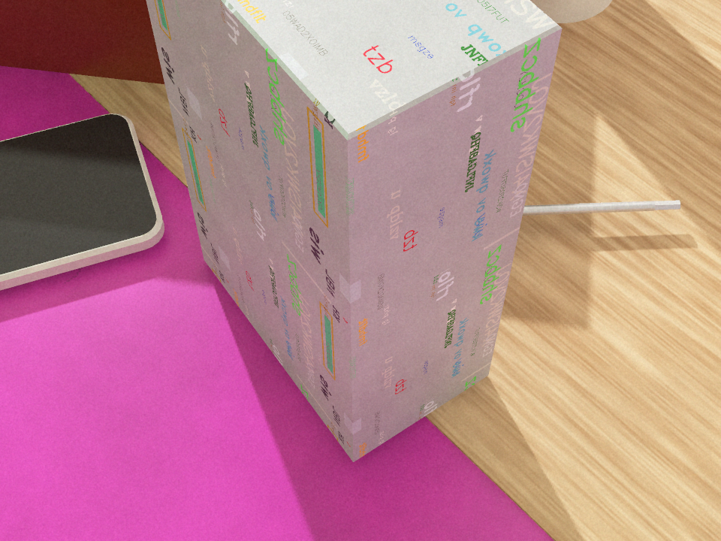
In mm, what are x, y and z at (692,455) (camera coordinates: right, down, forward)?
(111, 62, 346)

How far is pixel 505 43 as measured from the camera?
225mm

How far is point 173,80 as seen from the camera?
0.990 feet

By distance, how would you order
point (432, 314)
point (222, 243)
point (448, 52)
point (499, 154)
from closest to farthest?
point (448, 52), point (499, 154), point (432, 314), point (222, 243)

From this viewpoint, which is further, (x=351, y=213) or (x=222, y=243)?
(x=222, y=243)

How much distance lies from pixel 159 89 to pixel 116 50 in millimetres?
24

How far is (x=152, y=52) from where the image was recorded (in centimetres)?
42.7

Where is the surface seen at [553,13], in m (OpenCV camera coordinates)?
(0.085, -0.114, 0.458)

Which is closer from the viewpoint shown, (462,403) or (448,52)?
(448,52)

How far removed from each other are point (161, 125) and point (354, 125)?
234 mm

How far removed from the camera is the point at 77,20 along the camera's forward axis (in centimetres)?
41.8

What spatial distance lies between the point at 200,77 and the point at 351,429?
119 millimetres

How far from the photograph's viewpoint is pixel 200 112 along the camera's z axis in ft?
0.964

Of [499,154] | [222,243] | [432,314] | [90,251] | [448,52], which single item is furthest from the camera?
[90,251]

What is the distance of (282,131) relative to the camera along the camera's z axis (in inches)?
9.51

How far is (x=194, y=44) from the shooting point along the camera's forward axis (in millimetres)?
267

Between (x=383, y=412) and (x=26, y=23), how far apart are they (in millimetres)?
227

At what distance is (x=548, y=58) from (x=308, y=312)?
10.6cm

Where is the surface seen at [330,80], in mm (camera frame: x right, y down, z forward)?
(-6, -40, 219)

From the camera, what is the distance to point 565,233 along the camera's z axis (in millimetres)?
397

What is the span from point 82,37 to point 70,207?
7.9 centimetres

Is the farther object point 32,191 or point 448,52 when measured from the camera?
point 32,191

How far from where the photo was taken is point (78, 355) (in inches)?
14.52
